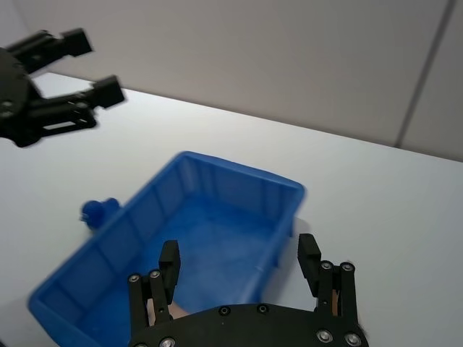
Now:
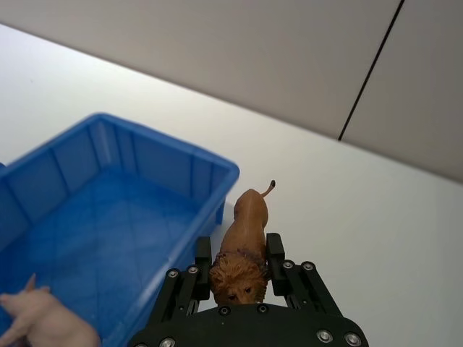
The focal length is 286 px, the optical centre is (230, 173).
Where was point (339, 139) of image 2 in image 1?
[396, 147]
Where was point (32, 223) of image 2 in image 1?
[143, 244]
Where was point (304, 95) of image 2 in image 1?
[357, 108]
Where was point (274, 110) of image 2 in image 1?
[329, 125]
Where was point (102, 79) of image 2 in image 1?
[174, 116]
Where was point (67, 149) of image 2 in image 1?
[164, 184]
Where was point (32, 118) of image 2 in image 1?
[127, 158]
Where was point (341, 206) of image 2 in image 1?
[405, 212]
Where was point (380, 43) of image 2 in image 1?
[429, 53]
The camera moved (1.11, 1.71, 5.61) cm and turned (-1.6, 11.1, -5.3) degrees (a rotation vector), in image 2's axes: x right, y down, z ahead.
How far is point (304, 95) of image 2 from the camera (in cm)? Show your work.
Same point in image 1: (357, 108)
Lens distortion: small
Without the rotation = (357, 108) rotated by (1.6, -11.1, 5.3) degrees = (301, 113)
Shift in y = 113 - 95 = 18 px
Pixels from centre = 113 - 173 = -60 px
Depth = (focal length * move down - pixels from centre * move ahead) / shift = (286 * 1.71 - (-60) * 5.61) / 18 = (489.06 - (-336.6)) / 18 = 825.66 / 18 = 45.9 cm
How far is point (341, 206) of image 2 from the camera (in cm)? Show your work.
Same point in image 1: (405, 212)
Lens distortion: small
Without the rotation = (405, 212) rotated by (1.6, -11.1, 5.3) degrees = (332, 213)
Shift in x = 332 - 341 = -9 px, too small to triangulate
Estimated depth ~ 36.1 cm
